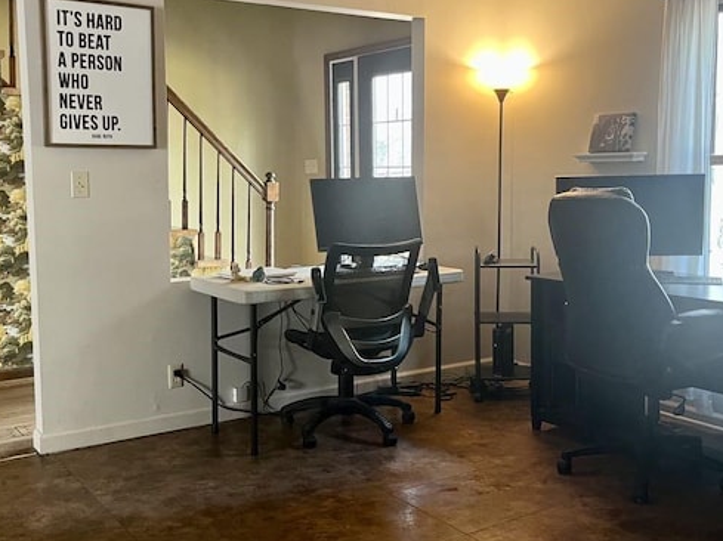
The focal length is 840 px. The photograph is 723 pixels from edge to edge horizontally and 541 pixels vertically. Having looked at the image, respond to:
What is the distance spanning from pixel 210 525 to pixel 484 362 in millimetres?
2550

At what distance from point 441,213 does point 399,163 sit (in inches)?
44.1

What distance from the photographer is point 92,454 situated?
3.70 metres

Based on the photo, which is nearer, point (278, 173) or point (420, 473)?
point (420, 473)

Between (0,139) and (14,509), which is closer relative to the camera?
(14,509)

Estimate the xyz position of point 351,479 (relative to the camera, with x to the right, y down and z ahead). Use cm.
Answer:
(-4, 84, 339)

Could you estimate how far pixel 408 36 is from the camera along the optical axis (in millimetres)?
5527

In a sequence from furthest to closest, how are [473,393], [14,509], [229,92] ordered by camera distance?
[229,92] > [473,393] > [14,509]

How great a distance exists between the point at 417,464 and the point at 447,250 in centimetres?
165

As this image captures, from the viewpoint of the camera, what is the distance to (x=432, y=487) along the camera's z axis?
3.30 metres

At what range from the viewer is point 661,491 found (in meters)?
3.28

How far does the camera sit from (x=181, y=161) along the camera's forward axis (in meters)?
6.11

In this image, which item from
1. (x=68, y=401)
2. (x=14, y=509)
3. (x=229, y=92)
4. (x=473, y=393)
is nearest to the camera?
(x=14, y=509)

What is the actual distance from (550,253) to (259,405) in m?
1.86

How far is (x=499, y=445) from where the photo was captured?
380cm

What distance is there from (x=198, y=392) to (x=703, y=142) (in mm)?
2681

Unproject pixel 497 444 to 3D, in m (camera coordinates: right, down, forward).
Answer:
(0.62, 0.79, 3.82)

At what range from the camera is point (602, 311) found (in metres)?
3.20

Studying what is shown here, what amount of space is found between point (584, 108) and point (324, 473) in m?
2.45

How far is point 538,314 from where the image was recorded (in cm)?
403

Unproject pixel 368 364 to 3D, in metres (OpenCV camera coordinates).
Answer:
(0.03, 0.41, 3.72)

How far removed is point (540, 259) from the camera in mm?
4851

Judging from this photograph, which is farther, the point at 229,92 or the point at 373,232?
the point at 229,92
